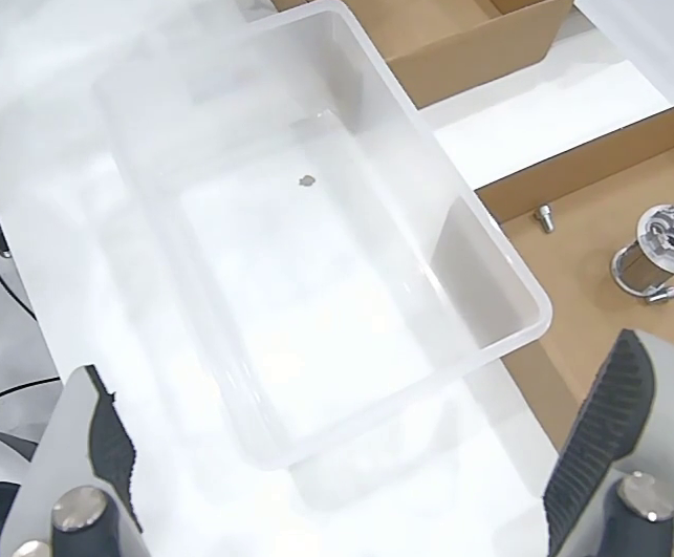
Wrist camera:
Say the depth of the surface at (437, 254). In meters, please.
0.387

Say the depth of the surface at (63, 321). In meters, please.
0.385

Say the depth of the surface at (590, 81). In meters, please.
0.482

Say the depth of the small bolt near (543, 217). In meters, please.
0.410

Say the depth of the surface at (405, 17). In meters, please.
0.510

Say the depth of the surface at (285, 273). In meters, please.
0.401

